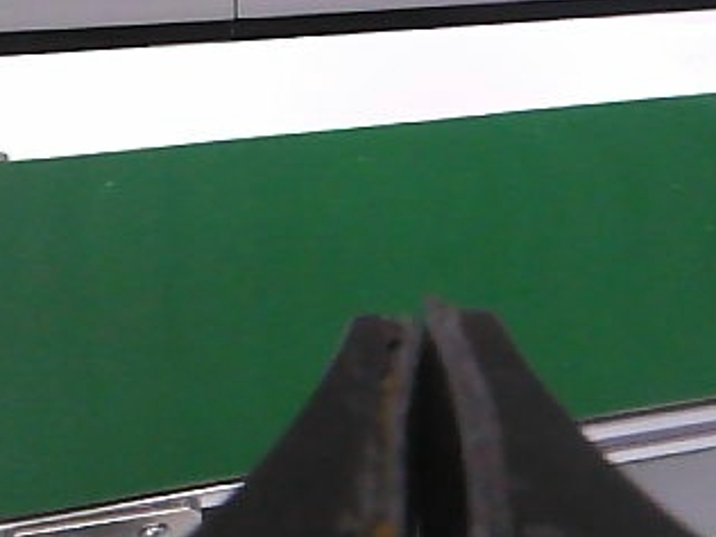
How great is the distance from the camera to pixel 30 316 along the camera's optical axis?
358 millimetres

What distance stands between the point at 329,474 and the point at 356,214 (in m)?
0.32

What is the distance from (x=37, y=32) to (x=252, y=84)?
0.12m

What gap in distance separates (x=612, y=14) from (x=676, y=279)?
0.32 metres

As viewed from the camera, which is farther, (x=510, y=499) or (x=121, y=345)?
(x=121, y=345)

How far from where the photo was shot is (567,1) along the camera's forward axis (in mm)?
646

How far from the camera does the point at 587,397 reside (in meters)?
0.34

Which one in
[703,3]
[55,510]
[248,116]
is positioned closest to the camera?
[55,510]

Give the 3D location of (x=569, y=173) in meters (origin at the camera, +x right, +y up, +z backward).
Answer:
(0.081, 0.036, -0.422)

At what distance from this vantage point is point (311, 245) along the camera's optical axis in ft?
1.27

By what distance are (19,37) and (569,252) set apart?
34.3cm

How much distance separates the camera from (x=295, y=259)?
0.38m

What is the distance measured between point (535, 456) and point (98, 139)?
47.7 centimetres

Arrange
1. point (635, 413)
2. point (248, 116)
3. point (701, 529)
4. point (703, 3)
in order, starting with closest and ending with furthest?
point (635, 413), point (701, 529), point (248, 116), point (703, 3)

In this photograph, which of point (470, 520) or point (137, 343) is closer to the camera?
point (470, 520)

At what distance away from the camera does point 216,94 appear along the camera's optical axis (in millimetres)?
568

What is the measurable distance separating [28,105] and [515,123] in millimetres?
250

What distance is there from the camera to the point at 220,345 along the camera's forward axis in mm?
352

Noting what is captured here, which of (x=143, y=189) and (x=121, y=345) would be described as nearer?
(x=121, y=345)

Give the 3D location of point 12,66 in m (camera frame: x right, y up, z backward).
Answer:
(-0.177, 0.103, -0.575)

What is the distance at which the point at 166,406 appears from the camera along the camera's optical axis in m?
0.33

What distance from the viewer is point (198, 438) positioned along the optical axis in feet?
1.07

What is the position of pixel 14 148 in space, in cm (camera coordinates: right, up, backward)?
(-15.9, 5.6, -52.7)
